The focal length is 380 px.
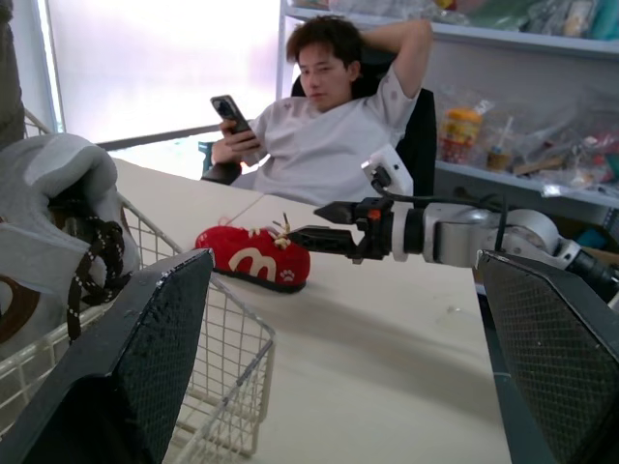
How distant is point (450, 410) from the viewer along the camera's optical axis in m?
0.339

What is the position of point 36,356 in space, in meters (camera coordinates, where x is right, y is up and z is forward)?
(-0.125, -0.058, 0.171)

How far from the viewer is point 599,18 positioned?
3.776 feet

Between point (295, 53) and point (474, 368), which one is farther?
point (295, 53)

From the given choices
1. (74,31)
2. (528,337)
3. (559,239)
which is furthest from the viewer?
(74,31)

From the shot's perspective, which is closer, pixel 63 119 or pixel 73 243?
pixel 73 243

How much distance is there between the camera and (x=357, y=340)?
407 millimetres

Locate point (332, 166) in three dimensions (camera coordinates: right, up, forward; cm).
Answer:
(5.8, 17.4, 104.6)

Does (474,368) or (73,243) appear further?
(474,368)

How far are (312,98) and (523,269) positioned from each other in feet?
3.624

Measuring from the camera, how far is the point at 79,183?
0.187 m

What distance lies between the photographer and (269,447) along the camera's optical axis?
278 mm

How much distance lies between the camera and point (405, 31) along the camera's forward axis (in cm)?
101.8

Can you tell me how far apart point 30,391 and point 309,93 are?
3.452ft

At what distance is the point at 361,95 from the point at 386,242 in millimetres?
857

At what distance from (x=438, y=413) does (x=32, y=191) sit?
1.117ft

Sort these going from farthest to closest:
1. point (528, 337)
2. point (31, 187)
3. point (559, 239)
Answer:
point (559, 239)
point (31, 187)
point (528, 337)

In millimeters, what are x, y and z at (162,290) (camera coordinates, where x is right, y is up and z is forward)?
(-28, -11, 72)

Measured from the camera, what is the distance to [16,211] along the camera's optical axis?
0.528ft

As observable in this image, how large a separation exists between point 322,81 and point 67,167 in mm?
983

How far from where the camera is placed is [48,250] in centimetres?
16.1

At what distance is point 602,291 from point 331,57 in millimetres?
879

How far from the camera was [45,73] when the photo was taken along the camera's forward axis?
0.918m
